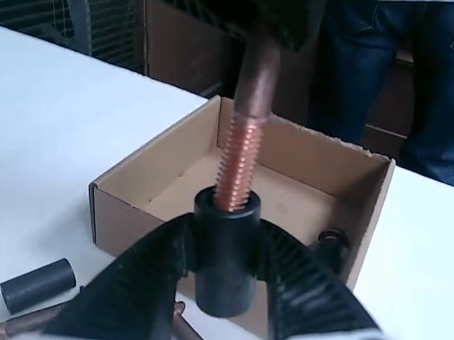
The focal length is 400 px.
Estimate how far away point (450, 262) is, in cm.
30.6
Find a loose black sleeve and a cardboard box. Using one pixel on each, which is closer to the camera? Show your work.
Loose black sleeve: at (39, 283), depth ≈ 22.5 cm
Cardboard box: at (124, 185), depth ≈ 27.9 cm
Comparison: 22.5 < 27.9
Closer to the camera: loose black sleeve
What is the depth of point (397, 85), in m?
1.31
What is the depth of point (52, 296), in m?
0.23
